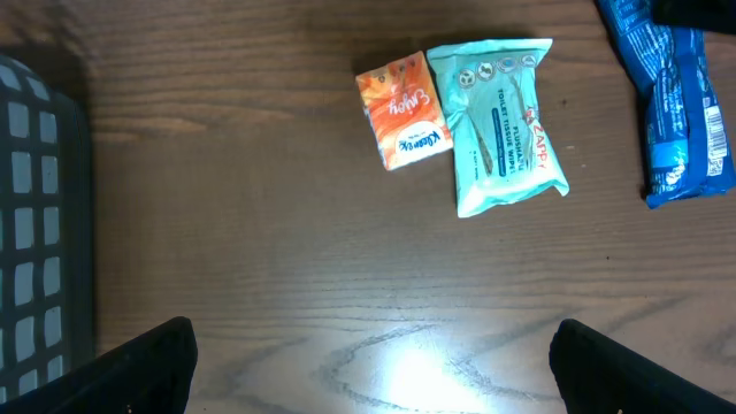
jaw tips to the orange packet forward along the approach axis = 202 mm
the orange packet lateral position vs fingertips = 25 mm to the right
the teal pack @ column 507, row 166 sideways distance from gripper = 95 mm to the right
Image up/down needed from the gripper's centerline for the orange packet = Up
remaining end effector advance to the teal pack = 174 mm
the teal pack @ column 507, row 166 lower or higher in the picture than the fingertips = Higher
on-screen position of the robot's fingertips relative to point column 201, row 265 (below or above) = Below
